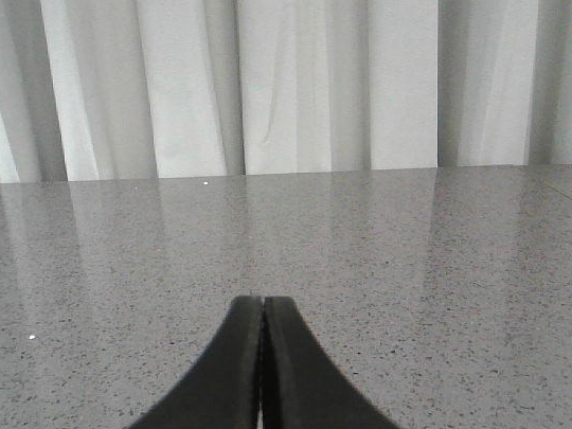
Distance between point column 438, row 391 and point column 467, row 357 please
[1] 4 cm [2] 8 cm
=> 1
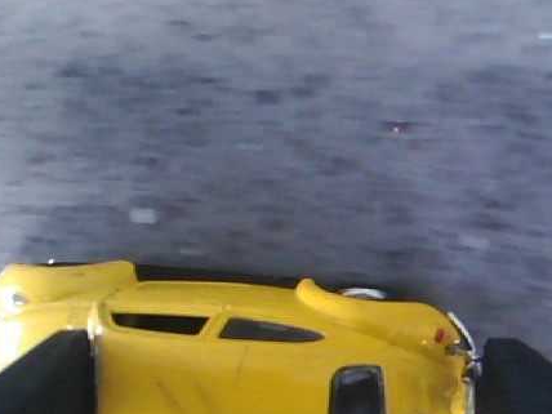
Distance between point column 361, row 228 and point column 244, row 387 please
No need to be exact.
=> 5 cm
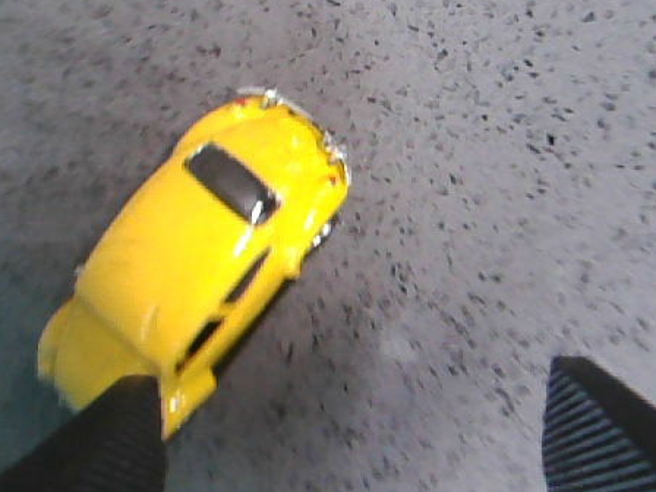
Distance between point column 148, row 432 and point column 189, row 314 please
[1] 7 cm [2] 11 cm
=> 1
